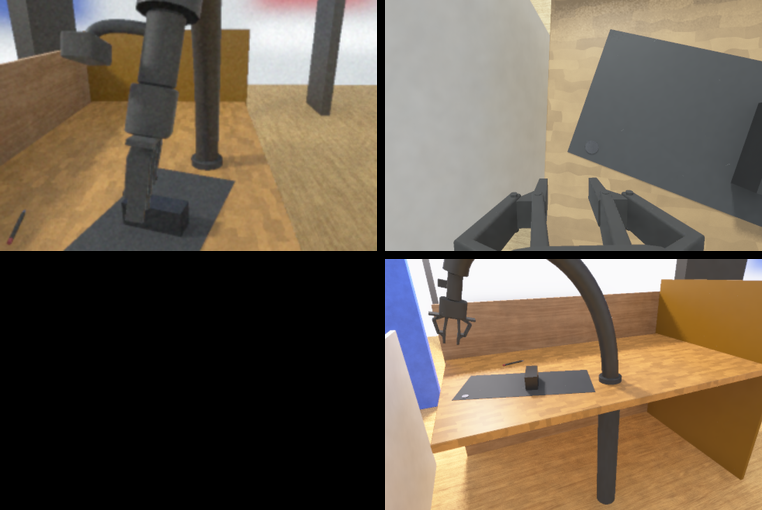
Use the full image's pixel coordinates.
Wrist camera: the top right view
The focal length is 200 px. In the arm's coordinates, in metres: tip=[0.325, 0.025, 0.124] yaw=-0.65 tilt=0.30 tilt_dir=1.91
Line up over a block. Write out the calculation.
Block: at (761, 153)
Spot straight below the gripper: (588, 157)
Gap right in the picture ≈ 0.226 m
Gap up in the picture ≈ 0.013 m
Picture right, in the arm's axes = (cos(yaw), sin(yaw)) = (cos(-0.65), sin(-0.65)) = (0.796, -0.605)
Picture up, in the arm's axes = (-sin(yaw), cos(yaw)) = (0.605, 0.796)
Move = gap right × picture right + gap up × picture up = 0.226 × (0.796, -0.605) + 0.013 × (0.605, 0.796) = (0.188, -0.126) m
New position = tip + move = (0.325, 0.025) + (0.188, -0.126) = (0.513, -0.101) m
Distance to move = √(0.188² + (-0.126)²) = 0.226 m
Lined up before the move (within 0.02 m)? 0.226 ≥ 0.02, so no
